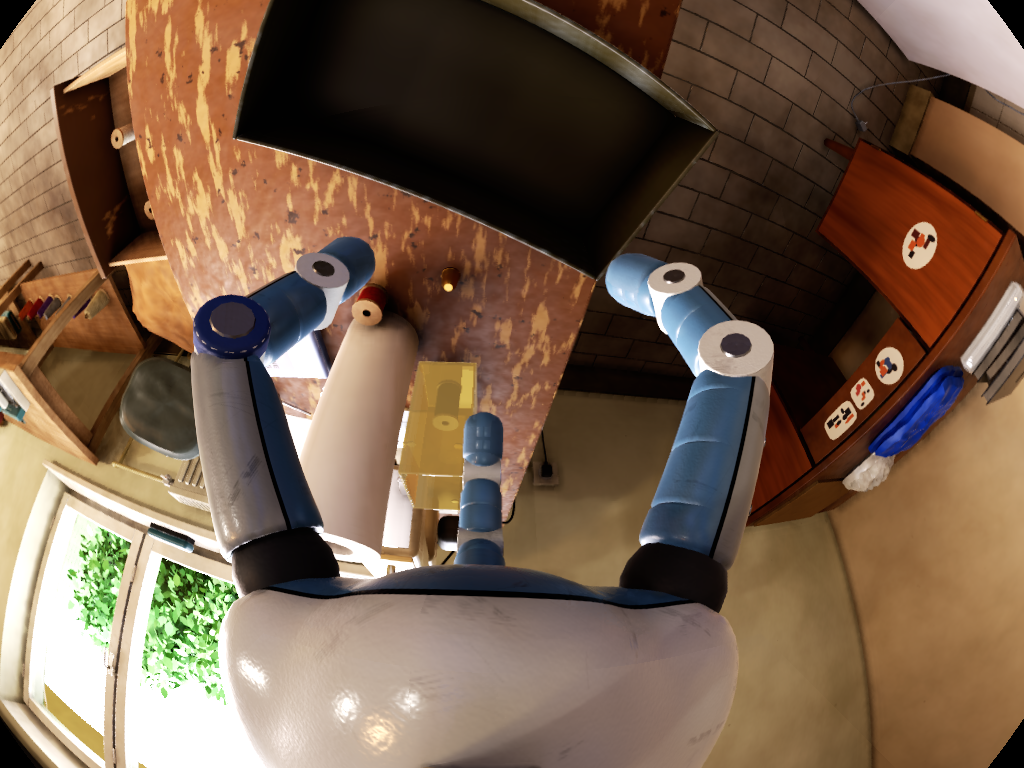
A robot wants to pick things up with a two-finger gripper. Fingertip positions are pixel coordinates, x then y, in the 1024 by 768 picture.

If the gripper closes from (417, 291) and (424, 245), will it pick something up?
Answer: No

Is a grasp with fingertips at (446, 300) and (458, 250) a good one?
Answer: Yes

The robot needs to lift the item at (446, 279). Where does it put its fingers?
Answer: [[445, 297], [457, 253]]

